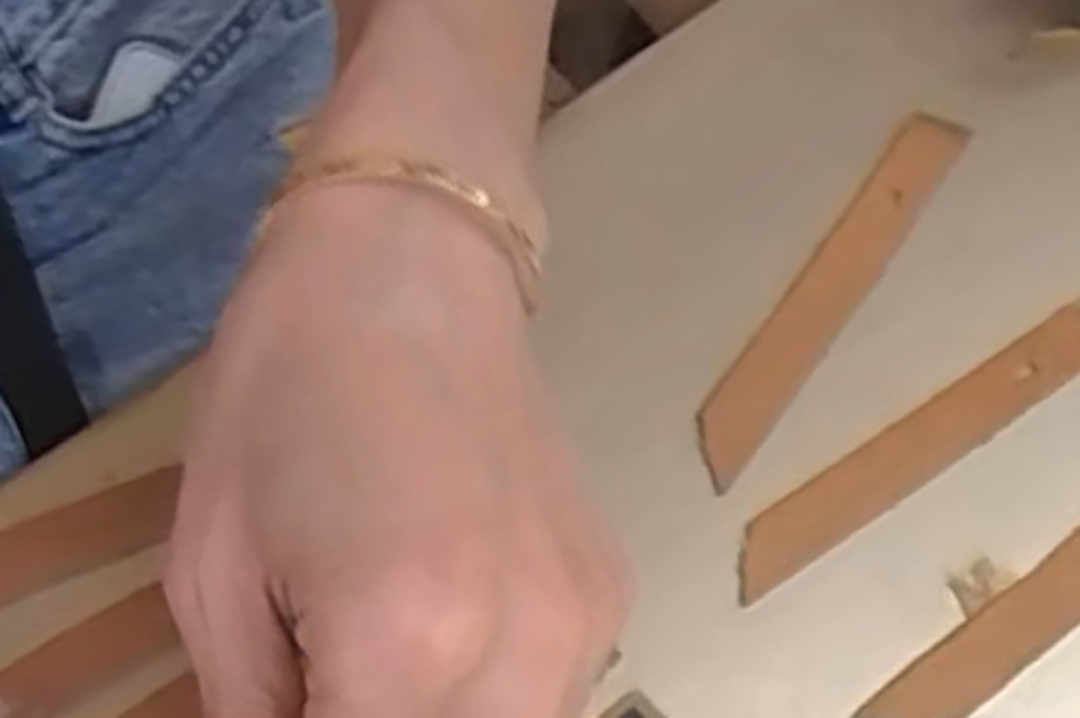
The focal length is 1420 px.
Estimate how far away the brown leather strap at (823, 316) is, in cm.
37.1
